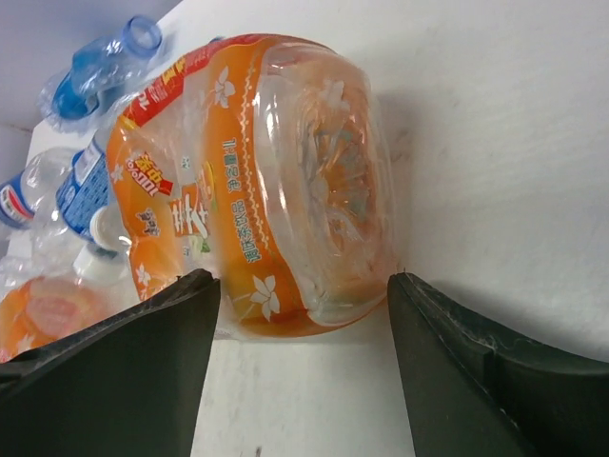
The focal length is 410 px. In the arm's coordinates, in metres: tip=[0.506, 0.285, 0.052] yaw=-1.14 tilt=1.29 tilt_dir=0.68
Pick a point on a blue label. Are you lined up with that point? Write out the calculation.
Blue label: at (10, 208)
Where the gripper would land if lowered vertically: (303, 278)
Error right in the picture: about -0.372 m
Error up in the picture: about 0.115 m
Picture right, in the arm's axes = (cos(yaw), sin(yaw)) = (cos(-1.14), sin(-1.14)) = (0.418, -0.909)
Picture up, in the arm's axes = (-sin(yaw), cos(yaw)) = (0.909, 0.418)
Move = error right * picture right + error up * picture up = -0.372 * (0.418, -0.909) + 0.115 * (0.909, 0.418) = (-0.051, 0.386) m
New position = tip + move = (0.506, 0.285) + (-0.051, 0.386) = (0.455, 0.671) m
Distance to move = sqrt((-0.051)^2 + 0.386^2) = 0.389 m
Lined up (within 0.02 m)? 0.389 >= 0.02, so no
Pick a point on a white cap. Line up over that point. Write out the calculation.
White cap: at (100, 266)
Where the gripper would land if lowered vertically: (303, 278)
Error right in the picture: about -0.185 m
Error up in the picture: about 0.033 m
Picture right, in the arm's axes = (cos(yaw), sin(yaw)) = (cos(-1.14), sin(-1.14)) = (0.418, -0.909)
Picture up, in the arm's axes = (-sin(yaw), cos(yaw)) = (0.909, 0.418)
Move = error right * picture right + error up * picture up = -0.185 * (0.418, -0.909) + 0.033 * (0.909, 0.418) = (-0.047, 0.182) m
New position = tip + move = (0.506, 0.285) + (-0.047, 0.182) = (0.459, 0.467) m
Distance to move = sqrt((-0.047)^2 + 0.182^2) = 0.188 m
Lined up already (within 0.02 m)? 0.188 >= 0.02, so no
